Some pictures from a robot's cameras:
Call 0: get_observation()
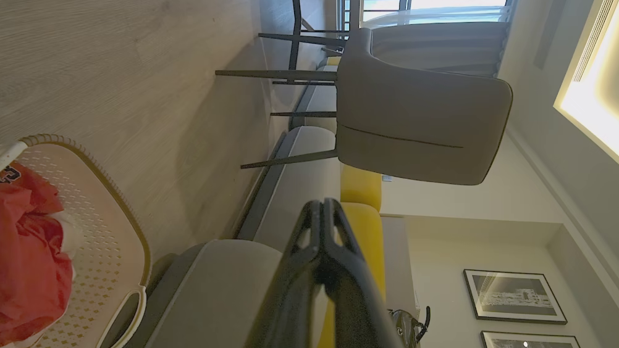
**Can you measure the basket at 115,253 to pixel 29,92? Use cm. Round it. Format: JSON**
{"value_cm": 28}

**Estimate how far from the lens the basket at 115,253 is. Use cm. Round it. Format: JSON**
{"value_cm": 50}

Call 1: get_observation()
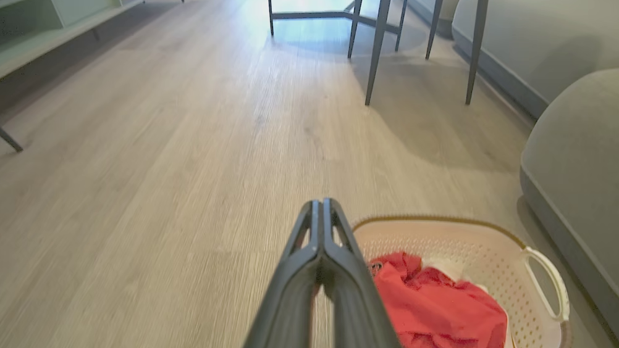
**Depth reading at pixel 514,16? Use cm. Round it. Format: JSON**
{"value_cm": 107}

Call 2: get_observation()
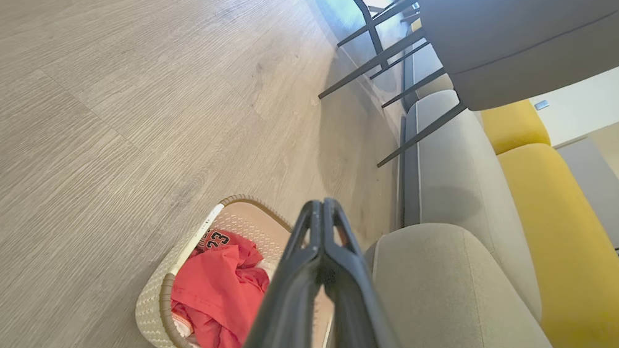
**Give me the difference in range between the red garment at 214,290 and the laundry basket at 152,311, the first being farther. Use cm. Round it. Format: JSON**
{"value_cm": 10}

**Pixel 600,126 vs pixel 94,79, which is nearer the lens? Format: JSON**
{"value": "pixel 94,79"}

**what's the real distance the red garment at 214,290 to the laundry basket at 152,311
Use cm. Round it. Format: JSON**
{"value_cm": 11}

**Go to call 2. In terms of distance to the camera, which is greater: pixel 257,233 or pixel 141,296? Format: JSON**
{"value": "pixel 257,233"}

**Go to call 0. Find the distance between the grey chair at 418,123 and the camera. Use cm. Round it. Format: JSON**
{"value_cm": 95}

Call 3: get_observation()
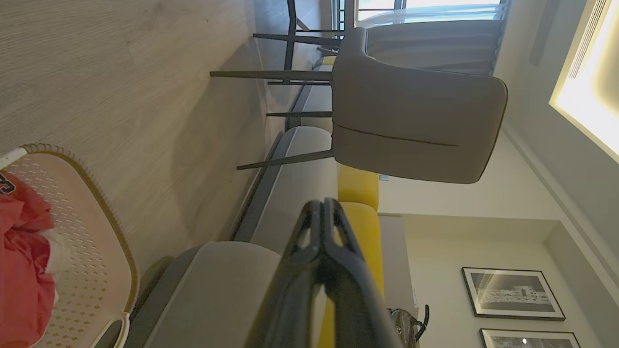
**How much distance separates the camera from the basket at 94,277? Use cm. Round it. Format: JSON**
{"value_cm": 49}

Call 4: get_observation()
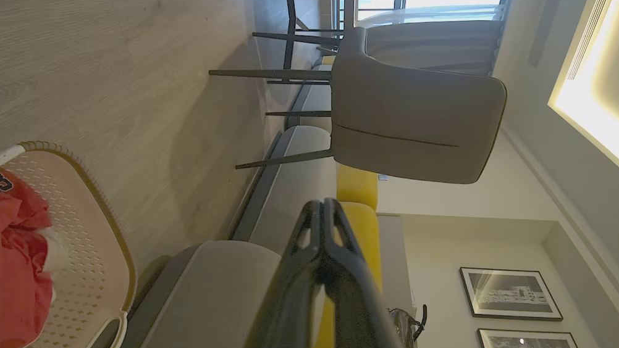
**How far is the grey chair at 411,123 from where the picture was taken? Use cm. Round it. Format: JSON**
{"value_cm": 95}

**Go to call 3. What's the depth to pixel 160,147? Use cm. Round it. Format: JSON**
{"value_cm": 78}

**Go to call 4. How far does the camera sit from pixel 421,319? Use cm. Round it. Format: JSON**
{"value_cm": 208}

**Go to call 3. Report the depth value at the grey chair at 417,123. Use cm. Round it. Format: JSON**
{"value_cm": 94}

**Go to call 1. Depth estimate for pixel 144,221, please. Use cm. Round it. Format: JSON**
{"value_cm": 71}

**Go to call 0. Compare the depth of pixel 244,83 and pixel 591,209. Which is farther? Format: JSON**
{"value": "pixel 591,209"}

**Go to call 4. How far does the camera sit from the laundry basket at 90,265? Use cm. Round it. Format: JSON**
{"value_cm": 49}

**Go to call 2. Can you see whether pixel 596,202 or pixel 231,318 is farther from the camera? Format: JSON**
{"value": "pixel 596,202"}

